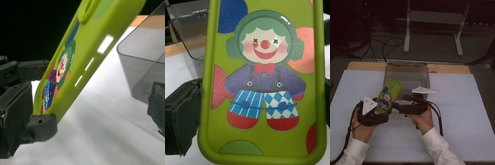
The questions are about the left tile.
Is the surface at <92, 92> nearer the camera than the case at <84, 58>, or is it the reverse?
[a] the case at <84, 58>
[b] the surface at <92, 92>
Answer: [a]
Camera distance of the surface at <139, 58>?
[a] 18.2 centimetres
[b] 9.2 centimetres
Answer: [a]
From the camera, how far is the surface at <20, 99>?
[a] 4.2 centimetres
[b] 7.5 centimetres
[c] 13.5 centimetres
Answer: [b]
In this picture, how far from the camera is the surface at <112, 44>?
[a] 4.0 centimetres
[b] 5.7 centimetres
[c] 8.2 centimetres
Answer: [c]
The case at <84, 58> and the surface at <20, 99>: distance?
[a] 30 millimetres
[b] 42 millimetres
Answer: [b]
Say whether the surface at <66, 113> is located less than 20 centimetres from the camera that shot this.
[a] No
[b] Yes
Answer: [a]
